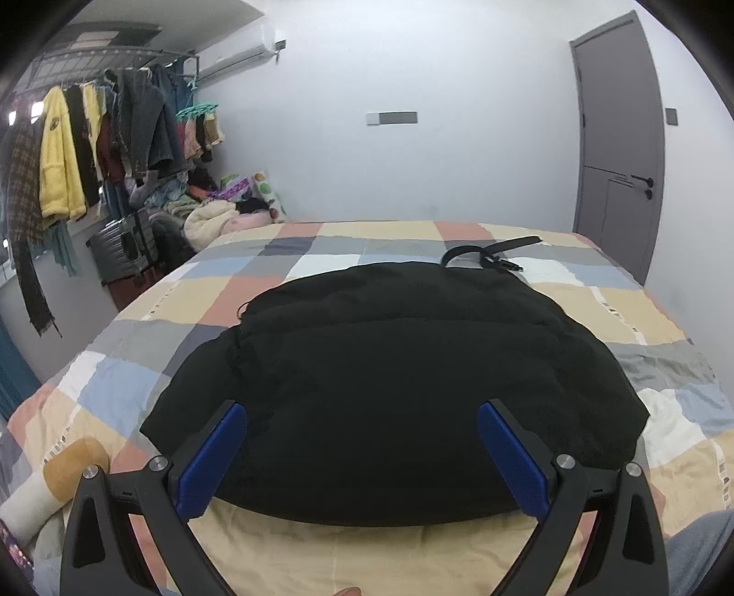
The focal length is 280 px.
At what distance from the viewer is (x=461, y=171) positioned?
1.67m

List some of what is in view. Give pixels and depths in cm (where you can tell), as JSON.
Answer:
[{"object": "bulky black garment", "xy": [395, 381], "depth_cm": 22.4}, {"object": "bed", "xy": [642, 321]}, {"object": "black belt", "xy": [496, 252], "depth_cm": 77.2}]

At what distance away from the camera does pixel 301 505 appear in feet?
0.60

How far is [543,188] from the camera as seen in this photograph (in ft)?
5.18

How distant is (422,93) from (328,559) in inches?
85.34

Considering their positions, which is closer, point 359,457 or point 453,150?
point 359,457

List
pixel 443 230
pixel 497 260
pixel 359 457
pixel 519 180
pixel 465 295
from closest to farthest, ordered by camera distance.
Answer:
pixel 359 457, pixel 465 295, pixel 497 260, pixel 443 230, pixel 519 180

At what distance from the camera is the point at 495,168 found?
1601mm

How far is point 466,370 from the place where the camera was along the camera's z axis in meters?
0.23

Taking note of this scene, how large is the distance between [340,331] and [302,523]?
0.21 meters

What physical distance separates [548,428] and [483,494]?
3.18 inches

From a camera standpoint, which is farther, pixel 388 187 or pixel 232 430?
pixel 388 187

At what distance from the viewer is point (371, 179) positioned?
1.83 meters

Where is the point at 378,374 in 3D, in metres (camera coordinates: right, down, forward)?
(0.012, 0.044, 0.228)

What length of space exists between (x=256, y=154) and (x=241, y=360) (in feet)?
7.10

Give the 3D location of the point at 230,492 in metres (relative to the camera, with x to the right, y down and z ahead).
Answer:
(-0.114, 0.147, 0.189)

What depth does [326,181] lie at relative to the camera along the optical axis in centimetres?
188.2

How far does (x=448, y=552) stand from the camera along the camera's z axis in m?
0.20
